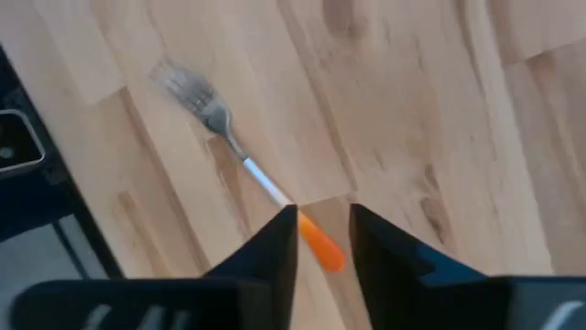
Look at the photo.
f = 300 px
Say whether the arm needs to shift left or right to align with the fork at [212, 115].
left
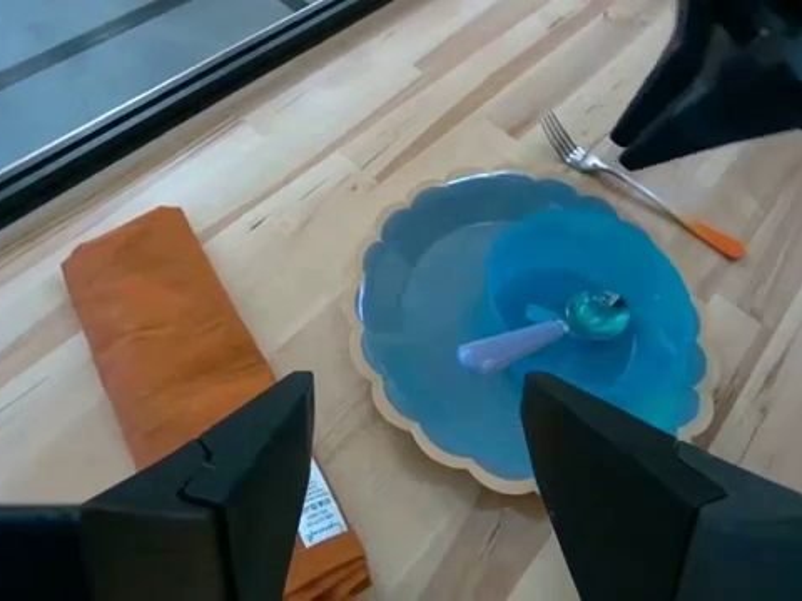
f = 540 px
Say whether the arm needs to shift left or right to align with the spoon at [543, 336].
right
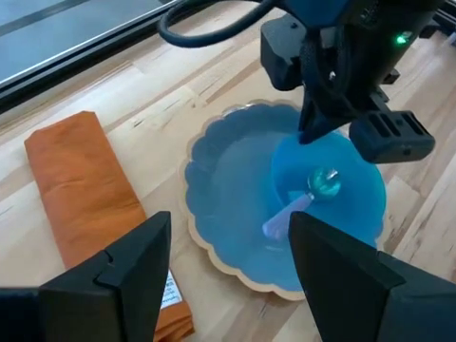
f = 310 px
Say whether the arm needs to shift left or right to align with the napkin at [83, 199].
left
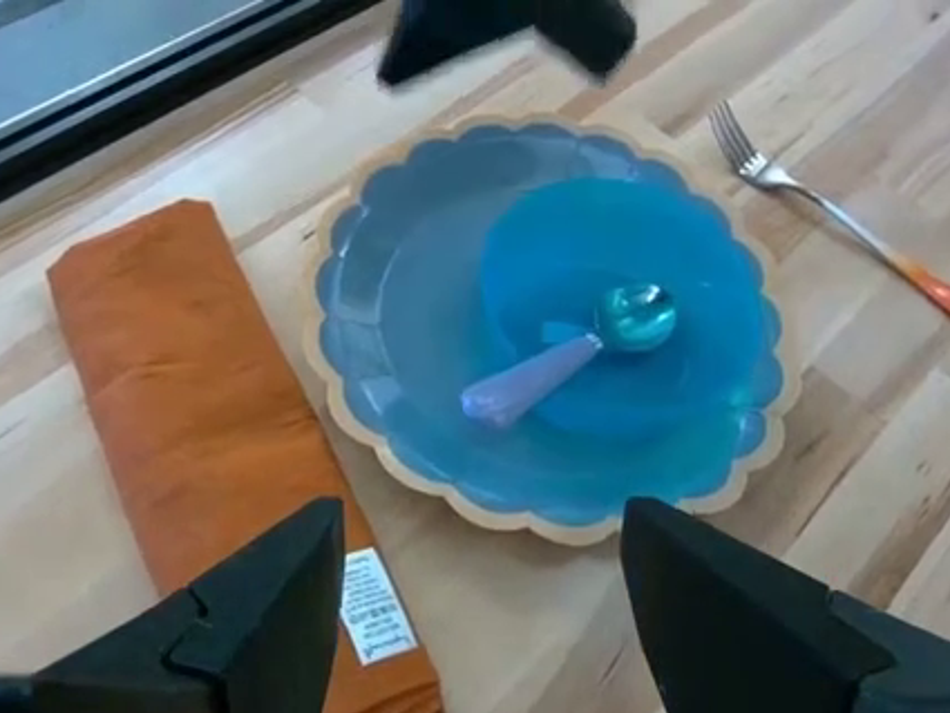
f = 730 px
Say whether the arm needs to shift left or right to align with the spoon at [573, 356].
right
